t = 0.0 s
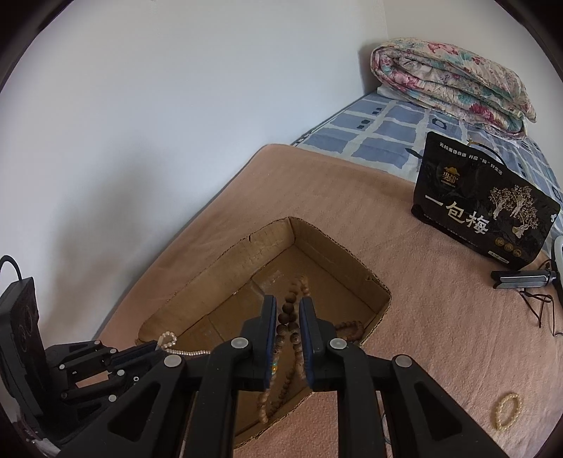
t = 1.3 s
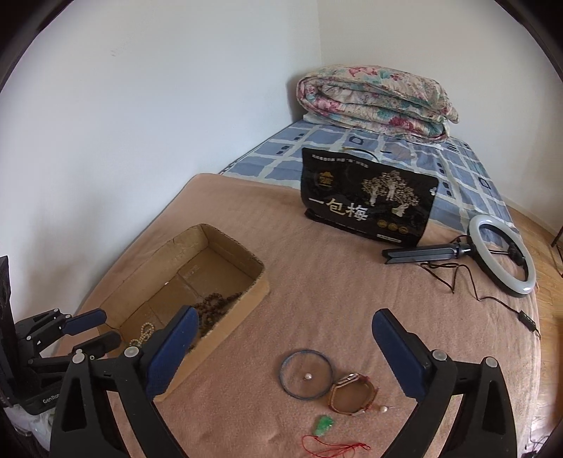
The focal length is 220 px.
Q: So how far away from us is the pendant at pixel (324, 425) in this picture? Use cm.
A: 19.0 centimeters.
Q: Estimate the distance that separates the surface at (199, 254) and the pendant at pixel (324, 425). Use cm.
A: 34.5 centimeters.
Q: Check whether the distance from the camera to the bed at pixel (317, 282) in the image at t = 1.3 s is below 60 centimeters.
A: Yes.
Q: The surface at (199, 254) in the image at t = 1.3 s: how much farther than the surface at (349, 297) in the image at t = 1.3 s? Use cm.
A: 7.0 centimeters.
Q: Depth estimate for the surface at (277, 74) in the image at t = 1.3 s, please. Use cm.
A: 71.4 centimeters.
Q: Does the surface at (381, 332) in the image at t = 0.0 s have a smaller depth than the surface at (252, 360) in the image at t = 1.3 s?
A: Yes.
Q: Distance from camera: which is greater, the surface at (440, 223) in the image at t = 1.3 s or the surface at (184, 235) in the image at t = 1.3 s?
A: The surface at (440, 223) in the image at t = 1.3 s.
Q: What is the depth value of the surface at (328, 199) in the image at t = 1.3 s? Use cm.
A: 37.4 centimeters.
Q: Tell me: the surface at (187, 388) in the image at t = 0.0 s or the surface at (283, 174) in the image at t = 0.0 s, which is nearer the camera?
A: The surface at (187, 388) in the image at t = 0.0 s.
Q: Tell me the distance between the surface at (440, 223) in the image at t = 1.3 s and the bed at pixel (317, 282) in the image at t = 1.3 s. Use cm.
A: 34.8 centimeters.
